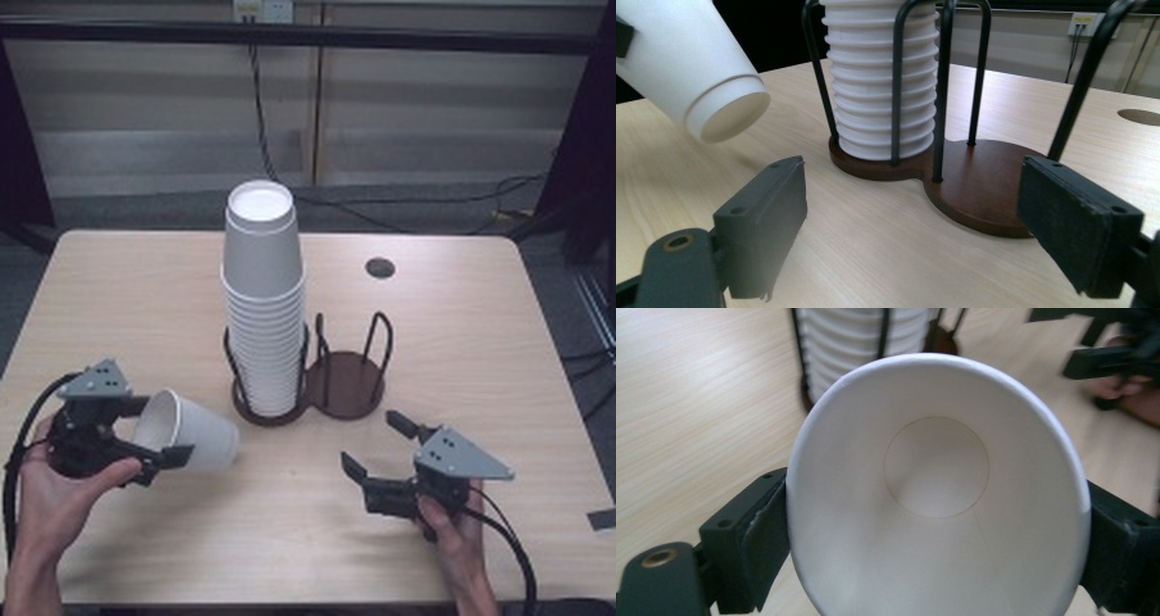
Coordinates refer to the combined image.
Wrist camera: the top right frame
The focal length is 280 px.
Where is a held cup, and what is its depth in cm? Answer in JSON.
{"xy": [685, 65], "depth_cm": 17.7}
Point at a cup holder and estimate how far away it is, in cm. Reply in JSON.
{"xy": [978, 187], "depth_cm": 19.6}
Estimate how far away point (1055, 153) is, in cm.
14.3
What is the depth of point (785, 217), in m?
0.080
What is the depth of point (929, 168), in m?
0.216
